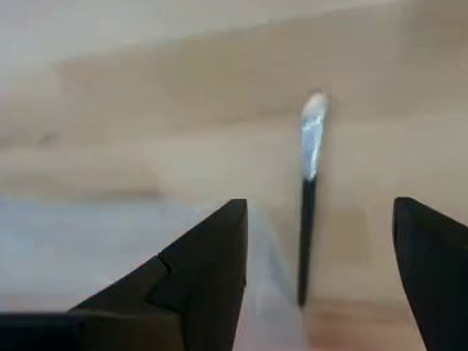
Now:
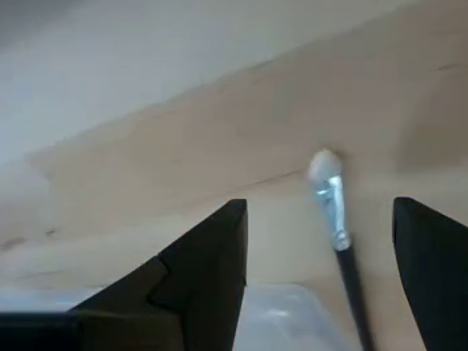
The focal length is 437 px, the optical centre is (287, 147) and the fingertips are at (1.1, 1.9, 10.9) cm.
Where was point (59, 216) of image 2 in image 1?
[64, 123]
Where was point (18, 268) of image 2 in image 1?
[7, 170]
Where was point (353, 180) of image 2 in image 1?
[332, 119]
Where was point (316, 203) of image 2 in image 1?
[299, 136]
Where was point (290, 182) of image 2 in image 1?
[282, 116]
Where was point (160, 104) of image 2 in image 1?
[179, 40]
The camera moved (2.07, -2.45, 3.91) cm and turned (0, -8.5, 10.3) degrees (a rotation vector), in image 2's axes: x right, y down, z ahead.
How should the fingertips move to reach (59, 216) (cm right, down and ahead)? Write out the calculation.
Match in image 1: (64, 123)
Lens distortion: small
Without the rotation = (64, 123) rotated by (0, 8.5, -10.3) degrees = (140, 157)
Disparity in x = 140 - 59 = 81 px
Pixels from centre = 140 - 287 = -147 px
Depth = (focal length × move right - pixels from centre × move ahead) / disparity = (437 × 2.07 - (-147) × 3.91) / 81 = (904.59 - (-574.77)) / 81 = 1479.36 / 81 = 18.3 cm
Right of the camera = (x - centre x) × depth / focal length = (59 - 287) × 18.3 / 437 = -9.5 cm
Down from the camera = (y - centre y) × depth / focal length = (216 - 147) × 18.3 / 437 = 2.9 cm
From the fingertips = (right, down, depth) - fingertips = (-9.5, 2.9, 18.3) - (1.1, 1.9, 10.9) = (-10.6, 1.0, 7.4) cm
Between the fingers? no
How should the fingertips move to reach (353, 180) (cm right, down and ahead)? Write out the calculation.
Match in image 1: (332, 119)
Lens distortion: small
Without the rotation = (332, 119) rotated by (0, 8.5, -10.3) degrees = (393, 105)
Disparity in y = 105 - 180 = -75 px
Pixels from centre = 105 - 147 = -42 px
Depth = (focal length × move down - pixels from centre × move ahead) / disparity = (437 × (-2.45) - (-42) × 3.91) / (-75) = (-1070.65 - (-164.22)) / (-75) = -906.43 / (-75) = 12.1 cm
Right of the camera = (x - centre x) × depth / focal length = (353 - 287) × 12.1 / 437 = 1.8 cm
Down from the camera = (y - centre y) × depth / focal length = (180 - 147) × 12.1 / 437 = 0.9 cm
From the fingertips = (right, down, depth) - fingertips = (1.8, 0.9, 12.1) - (1.1, 1.9, 10.9) = (0.7, -1.0, 1.2) cm
Between the fingers? maybe
